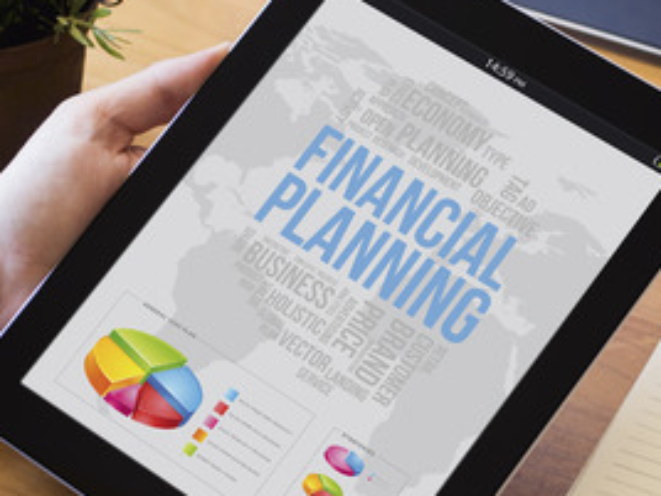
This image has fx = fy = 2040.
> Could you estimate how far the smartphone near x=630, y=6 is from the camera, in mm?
Maybe 966 mm.
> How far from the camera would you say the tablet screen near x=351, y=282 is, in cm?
The camera is 73.8 cm from the tablet screen near x=351, y=282.
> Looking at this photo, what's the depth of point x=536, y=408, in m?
The depth is 0.713 m.
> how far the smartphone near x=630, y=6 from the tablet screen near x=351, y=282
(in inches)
My estimate is 11.4 in.
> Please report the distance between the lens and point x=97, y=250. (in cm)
Estimated at 74.9 cm.
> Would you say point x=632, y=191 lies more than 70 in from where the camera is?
No.
